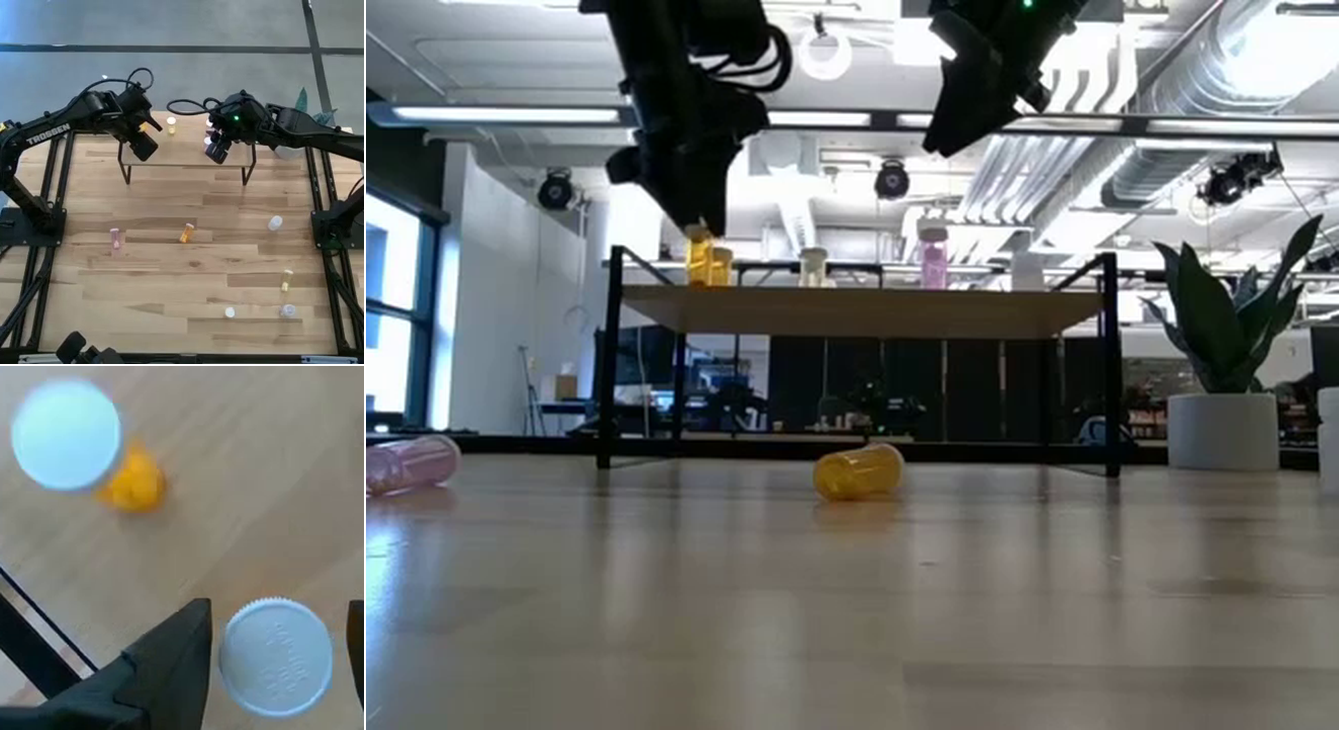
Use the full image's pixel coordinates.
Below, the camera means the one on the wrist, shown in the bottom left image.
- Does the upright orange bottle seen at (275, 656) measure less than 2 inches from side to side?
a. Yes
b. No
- a.
